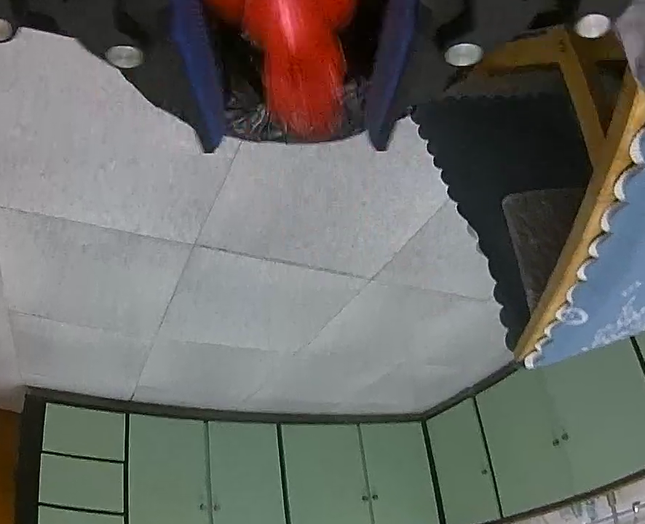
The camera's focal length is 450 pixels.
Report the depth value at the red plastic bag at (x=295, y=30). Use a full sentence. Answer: Measured from the camera, the red plastic bag at (x=295, y=30) is 0.08 m away.
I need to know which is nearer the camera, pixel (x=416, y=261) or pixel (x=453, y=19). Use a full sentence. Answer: Of pixel (x=416, y=261) and pixel (x=453, y=19), the lower depth value goes to pixel (x=453, y=19).
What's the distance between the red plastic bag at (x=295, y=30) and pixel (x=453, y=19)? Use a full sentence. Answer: Between the red plastic bag at (x=295, y=30) and pixel (x=453, y=19), the distance is 0.03 m.
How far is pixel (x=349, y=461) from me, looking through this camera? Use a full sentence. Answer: Pixel (x=349, y=461) has a depth from the camera of 2.17 m.
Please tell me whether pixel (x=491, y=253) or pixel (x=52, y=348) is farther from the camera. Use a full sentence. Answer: In terms of distance to the camera, between pixel (x=491, y=253) and pixel (x=52, y=348) the larger belongs to pixel (x=52, y=348).
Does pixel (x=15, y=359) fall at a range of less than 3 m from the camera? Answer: yes
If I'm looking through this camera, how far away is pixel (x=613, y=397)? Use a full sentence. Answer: The picture puts pixel (x=613, y=397) at a depth of 1.52 m.
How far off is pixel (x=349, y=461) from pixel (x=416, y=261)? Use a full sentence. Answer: From pixel (x=416, y=261) to pixel (x=349, y=461) it is 1.42 m.
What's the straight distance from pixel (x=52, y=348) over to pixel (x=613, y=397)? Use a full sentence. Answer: A straight line from pixel (x=52, y=348) to pixel (x=613, y=397) would be 2.18 m long.
